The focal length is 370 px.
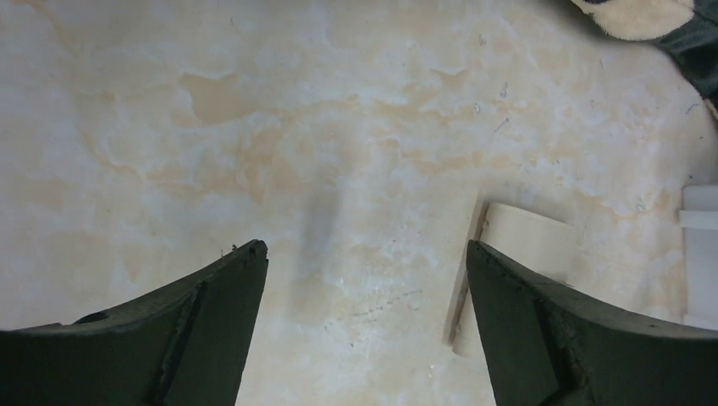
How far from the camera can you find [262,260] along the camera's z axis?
144 mm

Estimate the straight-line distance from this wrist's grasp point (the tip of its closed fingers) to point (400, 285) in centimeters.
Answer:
10.0

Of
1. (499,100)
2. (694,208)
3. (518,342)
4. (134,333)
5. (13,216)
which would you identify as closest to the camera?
(134,333)

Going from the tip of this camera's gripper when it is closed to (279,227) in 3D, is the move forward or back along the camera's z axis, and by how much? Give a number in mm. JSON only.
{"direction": "forward", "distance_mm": 69}

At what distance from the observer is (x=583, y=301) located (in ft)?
0.287

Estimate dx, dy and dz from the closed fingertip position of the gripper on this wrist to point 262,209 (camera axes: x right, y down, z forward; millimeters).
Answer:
(-60, -16, 66)

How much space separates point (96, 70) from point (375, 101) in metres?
0.153

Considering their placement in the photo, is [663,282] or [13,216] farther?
[663,282]

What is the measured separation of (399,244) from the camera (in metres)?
0.239

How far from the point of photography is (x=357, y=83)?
0.746 ft

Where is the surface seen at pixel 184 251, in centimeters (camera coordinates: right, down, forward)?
(-10.1, 2.7, 20.4)

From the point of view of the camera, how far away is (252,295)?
13.2 cm

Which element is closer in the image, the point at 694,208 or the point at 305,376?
the point at 305,376

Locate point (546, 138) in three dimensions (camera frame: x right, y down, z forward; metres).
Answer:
(0.134, -0.048, 0.268)

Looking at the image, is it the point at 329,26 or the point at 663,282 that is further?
the point at 663,282

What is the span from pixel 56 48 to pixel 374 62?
170mm

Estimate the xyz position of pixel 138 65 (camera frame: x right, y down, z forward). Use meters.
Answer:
(-0.121, -0.074, 0.194)

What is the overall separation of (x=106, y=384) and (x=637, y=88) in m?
0.370

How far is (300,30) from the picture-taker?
21.6 cm

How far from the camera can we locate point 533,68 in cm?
26.3

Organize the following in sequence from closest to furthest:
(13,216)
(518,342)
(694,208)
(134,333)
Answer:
(134,333) < (518,342) < (13,216) < (694,208)

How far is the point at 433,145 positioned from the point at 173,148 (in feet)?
0.515

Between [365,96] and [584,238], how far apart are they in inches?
7.94

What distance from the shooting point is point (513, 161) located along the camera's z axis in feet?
0.856

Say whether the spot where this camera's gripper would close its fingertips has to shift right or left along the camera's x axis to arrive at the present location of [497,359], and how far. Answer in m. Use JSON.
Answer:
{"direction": "right", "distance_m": 0.042}

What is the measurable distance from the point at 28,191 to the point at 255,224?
0.368ft

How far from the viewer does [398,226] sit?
0.238 m
